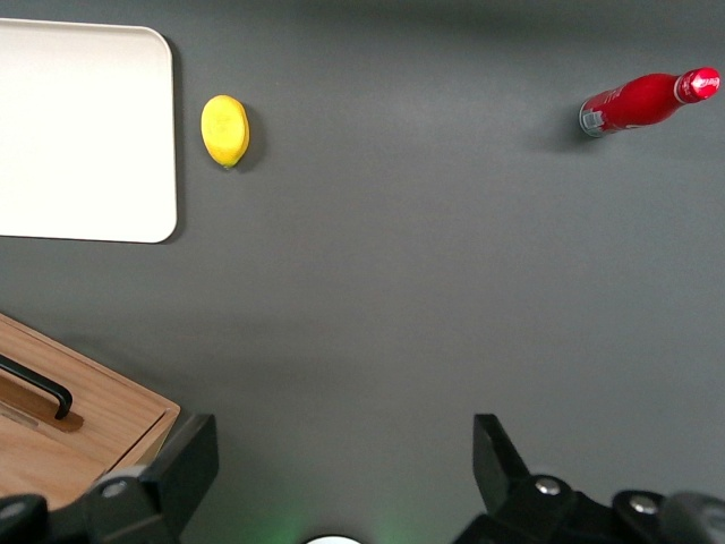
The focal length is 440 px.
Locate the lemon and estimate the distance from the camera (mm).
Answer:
(227,130), 534 mm

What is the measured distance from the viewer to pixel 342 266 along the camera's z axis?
0.608 m

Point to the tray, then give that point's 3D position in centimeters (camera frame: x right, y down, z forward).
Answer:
(85, 130), at (-37.0, -18.6, 56.7)

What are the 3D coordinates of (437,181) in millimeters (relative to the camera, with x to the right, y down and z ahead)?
(94, -122, 588)

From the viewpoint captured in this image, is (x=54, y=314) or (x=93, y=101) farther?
(x=54, y=314)

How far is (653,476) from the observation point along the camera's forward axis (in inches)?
26.60

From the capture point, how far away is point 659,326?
63.1cm

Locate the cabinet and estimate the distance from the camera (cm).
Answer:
[80, 426], 51.2 cm

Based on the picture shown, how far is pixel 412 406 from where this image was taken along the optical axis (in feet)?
2.126

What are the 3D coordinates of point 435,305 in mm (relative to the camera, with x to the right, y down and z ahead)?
(96, 47, 620)

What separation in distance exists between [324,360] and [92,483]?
0.304 m

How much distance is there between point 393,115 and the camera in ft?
1.875

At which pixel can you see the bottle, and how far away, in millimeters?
(646, 101), 443 millimeters

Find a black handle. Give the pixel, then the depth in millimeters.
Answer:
(42, 383), 495 millimeters

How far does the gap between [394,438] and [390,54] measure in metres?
0.539

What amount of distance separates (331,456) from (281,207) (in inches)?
14.89

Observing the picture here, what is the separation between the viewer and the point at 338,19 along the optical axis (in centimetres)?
55.0

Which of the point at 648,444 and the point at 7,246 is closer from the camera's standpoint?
the point at 7,246

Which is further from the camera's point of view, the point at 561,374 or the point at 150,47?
the point at 561,374

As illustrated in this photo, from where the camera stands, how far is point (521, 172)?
0.587 m

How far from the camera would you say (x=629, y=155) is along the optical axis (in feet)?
1.921

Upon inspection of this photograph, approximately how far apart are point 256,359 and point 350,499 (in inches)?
10.50
